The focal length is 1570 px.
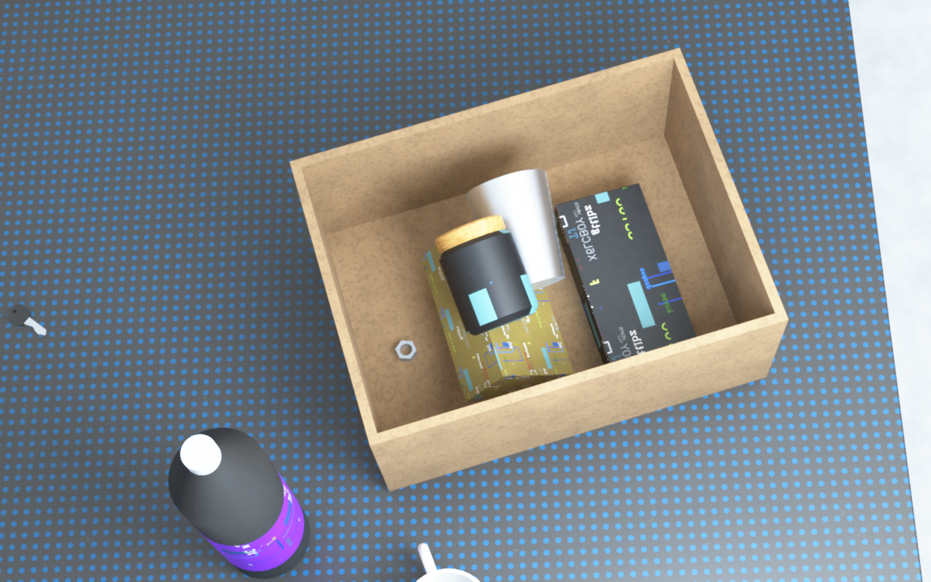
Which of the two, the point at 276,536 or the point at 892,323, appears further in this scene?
the point at 892,323

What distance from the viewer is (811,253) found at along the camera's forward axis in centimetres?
164.3

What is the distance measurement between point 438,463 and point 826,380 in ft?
1.326

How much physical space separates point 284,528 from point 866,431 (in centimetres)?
58.8

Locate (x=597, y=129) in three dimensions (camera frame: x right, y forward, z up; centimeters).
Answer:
(13.8, 164.0, 16.9)

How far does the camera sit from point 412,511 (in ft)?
5.146

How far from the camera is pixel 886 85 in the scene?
2537 millimetres

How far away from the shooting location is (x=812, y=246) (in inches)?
64.80

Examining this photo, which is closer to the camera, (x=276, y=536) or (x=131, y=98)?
(x=276, y=536)

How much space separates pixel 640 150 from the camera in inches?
66.71

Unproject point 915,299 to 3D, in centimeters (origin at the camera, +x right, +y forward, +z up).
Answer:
(68.9, 240.2, -1.3)

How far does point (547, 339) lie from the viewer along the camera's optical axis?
1559 mm

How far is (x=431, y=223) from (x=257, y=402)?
26.6cm

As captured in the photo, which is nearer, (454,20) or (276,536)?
(276,536)

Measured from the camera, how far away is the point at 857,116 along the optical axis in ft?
5.569

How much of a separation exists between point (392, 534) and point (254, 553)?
168mm

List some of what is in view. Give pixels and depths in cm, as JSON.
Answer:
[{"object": "cup", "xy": [524, 220], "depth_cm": 151.7}, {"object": "box", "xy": [622, 273], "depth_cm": 159.9}]

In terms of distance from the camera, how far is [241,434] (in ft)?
4.454
